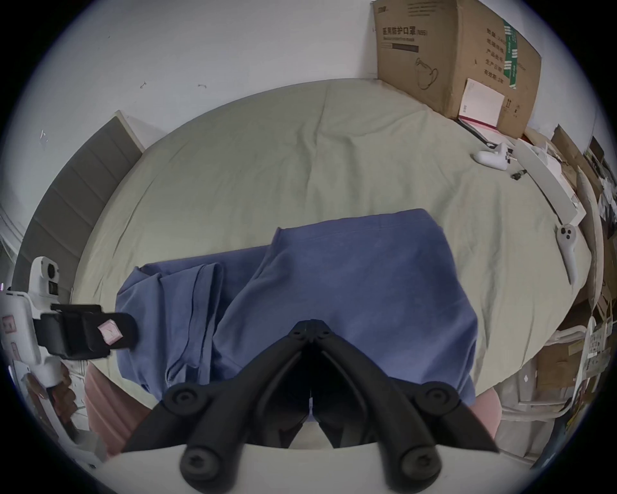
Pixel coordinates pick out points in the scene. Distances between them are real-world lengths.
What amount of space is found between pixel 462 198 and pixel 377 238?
0.177 m

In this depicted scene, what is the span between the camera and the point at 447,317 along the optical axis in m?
0.122

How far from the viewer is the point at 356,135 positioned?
1.001 ft

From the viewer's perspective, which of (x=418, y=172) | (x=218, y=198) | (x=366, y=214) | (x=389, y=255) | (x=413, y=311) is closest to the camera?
(x=413, y=311)

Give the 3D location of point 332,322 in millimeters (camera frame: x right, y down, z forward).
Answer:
(20, 62, 142)

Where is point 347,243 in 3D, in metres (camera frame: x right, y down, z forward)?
(0.038, -0.003, 0.175)

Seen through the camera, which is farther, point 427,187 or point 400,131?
point 400,131

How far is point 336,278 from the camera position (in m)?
0.162

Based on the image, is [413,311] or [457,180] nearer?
[413,311]

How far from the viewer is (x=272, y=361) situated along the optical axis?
2.52 inches

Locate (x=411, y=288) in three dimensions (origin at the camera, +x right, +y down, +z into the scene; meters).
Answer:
(0.091, 0.037, 0.143)

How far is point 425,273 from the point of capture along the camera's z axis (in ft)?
0.474

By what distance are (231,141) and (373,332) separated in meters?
0.485

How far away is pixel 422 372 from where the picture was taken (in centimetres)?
11.0

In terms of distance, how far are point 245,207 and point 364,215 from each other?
0.536ft

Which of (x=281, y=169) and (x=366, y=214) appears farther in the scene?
(x=281, y=169)

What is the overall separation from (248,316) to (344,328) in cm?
8.6

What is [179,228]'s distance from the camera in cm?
25.9

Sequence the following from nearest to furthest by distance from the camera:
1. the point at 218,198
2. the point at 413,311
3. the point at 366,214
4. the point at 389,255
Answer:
the point at 413,311 → the point at 389,255 → the point at 366,214 → the point at 218,198

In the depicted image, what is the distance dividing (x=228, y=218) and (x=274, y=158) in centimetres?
14.2

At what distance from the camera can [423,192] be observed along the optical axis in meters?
0.216

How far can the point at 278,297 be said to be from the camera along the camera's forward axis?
6.34 inches

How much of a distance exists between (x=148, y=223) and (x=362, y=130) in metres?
0.492
